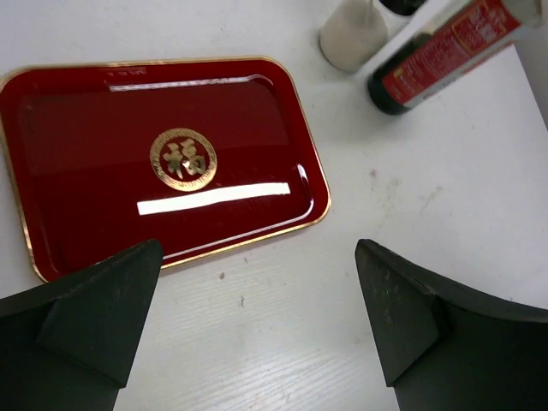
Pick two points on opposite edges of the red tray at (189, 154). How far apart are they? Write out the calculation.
True size ≈ 16.8 cm
Edges: (153, 62), (176, 262)
Size in pixels = sqrt((176 - 153)^2 + (262 - 62)^2) = 201 px
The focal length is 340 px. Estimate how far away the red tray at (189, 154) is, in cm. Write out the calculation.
Distance from the camera = focal length * true size / size in pixels = 340 * 16.8 / 201 = 28.4 cm
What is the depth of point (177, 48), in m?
0.307
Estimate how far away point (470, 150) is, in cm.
44.1
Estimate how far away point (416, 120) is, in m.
0.412
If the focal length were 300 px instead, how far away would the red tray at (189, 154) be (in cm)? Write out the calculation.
Distance from the camera = focal length * true size / size in pixels = 300 * 16.8 / 201 = 25.1 cm
